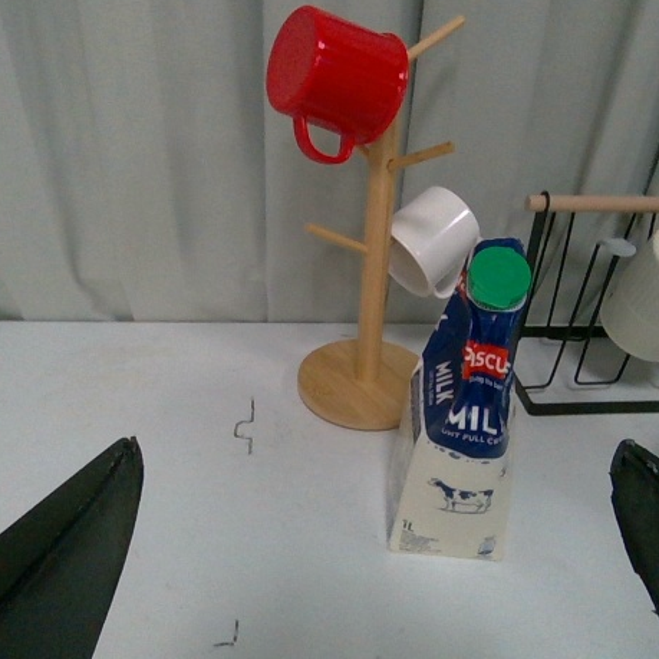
The gripper won't move. Which way, right or left in this image, does the green cap near (497,272) have to travel to get in line with it? Left
Which vertical image direction gets the gripper lined up with the cup? Up
To head to the cup, should the green cap near (497,272) move down or up in the image? Up
Which way must the green cap near (497,272) move to reach the cup, left or right? Left
